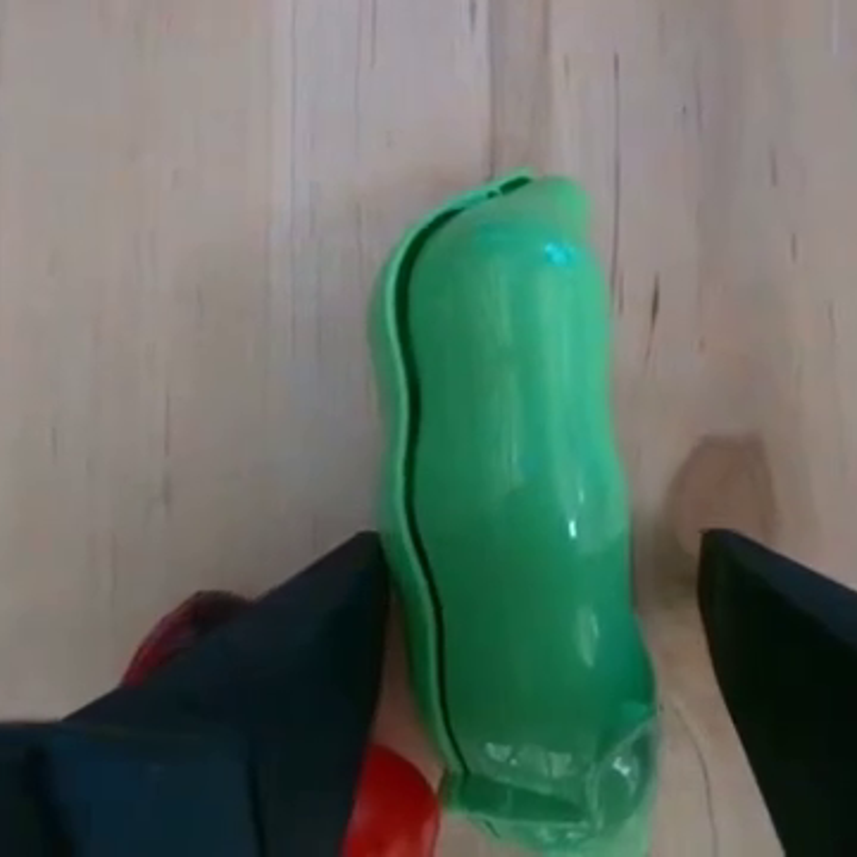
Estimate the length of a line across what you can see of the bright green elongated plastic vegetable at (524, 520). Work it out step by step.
Real size ≈ 2.9 cm
Opposite edges: (385, 538), (626, 508)
Size in the image = √((626 - 385)² + (538 - 508)²) = 243 px
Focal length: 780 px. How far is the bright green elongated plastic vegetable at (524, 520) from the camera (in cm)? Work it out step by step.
Distance from the camera = focal length × real size / size in the image = 780 × 2.9 / 243 = 9.3 cm
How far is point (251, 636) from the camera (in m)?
0.072
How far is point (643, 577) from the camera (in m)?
0.114
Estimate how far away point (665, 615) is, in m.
0.113
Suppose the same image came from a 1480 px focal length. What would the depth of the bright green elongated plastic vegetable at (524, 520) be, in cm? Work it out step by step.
Distance from the camera = focal length × real size / size in the image = 1480 × 2.9 / 243 = 17.7 cm
